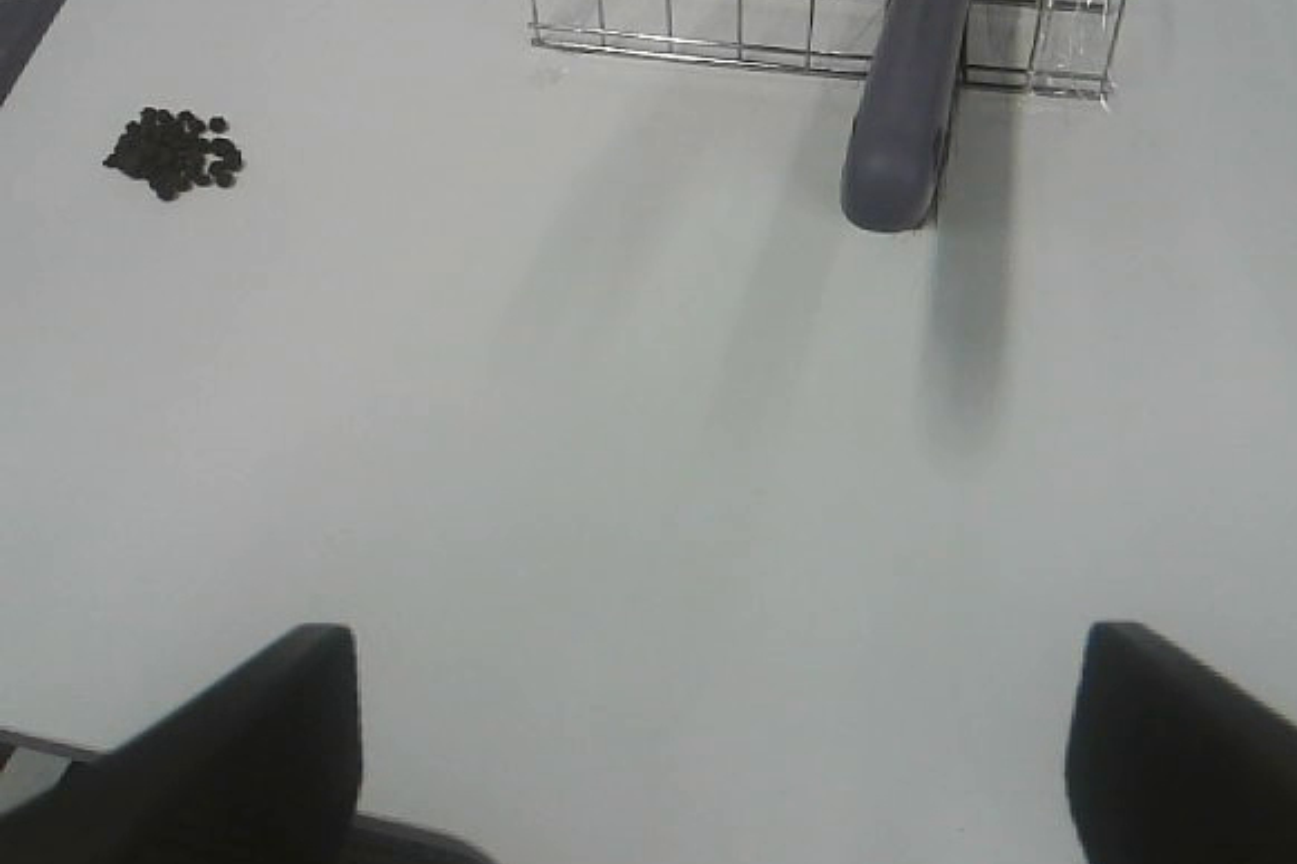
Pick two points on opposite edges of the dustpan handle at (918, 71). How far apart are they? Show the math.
Physical size ≈ 2.7 cm
Endpoints: (872, 63), (955, 78)
Apparent size = √((955 - 872)² + (78 - 63)²) = 84 px
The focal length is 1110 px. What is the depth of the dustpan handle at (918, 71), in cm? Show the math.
Depth = focal length × physical size / apparent size = 1110 × 2.7 / 84 = 35.7 cm
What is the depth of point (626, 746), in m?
0.35
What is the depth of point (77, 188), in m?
0.53
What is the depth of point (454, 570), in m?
0.39
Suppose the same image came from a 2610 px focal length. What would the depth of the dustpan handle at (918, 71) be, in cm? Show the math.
Depth = focal length × physical size / apparent size = 2610 × 2.7 / 84 = 83.9 cm
